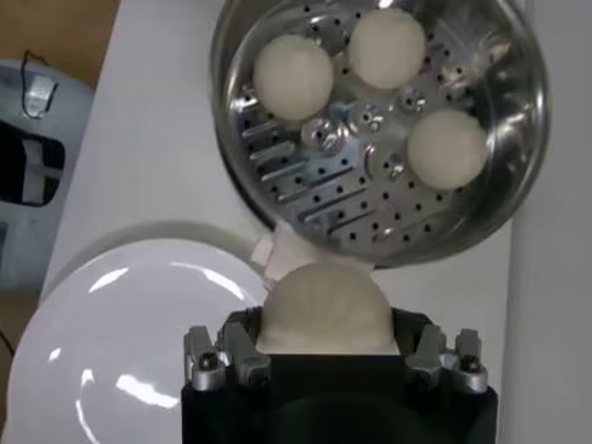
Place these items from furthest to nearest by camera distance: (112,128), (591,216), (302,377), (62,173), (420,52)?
1. (62,173)
2. (112,128)
3. (591,216)
4. (420,52)
5. (302,377)

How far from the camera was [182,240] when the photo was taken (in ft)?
1.542

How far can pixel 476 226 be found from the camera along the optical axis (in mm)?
338

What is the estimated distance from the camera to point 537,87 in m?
0.339

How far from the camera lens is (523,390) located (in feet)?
1.601

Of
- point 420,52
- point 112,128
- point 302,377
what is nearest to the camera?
point 302,377

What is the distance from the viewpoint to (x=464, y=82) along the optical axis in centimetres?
41.0

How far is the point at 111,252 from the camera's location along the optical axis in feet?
1.504

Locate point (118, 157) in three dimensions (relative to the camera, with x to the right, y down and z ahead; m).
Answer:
(-0.224, -0.082, 0.504)

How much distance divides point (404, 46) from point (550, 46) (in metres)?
0.352

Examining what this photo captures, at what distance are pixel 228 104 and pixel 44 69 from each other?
0.959 metres

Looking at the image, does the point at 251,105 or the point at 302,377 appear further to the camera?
the point at 251,105

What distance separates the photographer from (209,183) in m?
0.513

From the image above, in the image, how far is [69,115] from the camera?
3.320ft

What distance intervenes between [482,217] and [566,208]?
0.207 metres

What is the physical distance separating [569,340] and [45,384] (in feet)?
1.937

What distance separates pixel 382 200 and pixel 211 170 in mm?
237

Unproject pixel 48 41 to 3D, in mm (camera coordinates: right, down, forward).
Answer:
(-810, -591, 1309)

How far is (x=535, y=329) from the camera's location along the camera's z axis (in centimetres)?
48.7

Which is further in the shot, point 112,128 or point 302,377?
point 112,128

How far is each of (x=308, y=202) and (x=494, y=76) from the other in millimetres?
225

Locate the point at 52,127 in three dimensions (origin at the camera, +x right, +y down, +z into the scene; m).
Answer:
(-0.609, -0.237, 0.999)

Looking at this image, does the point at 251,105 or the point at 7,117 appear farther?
the point at 7,117
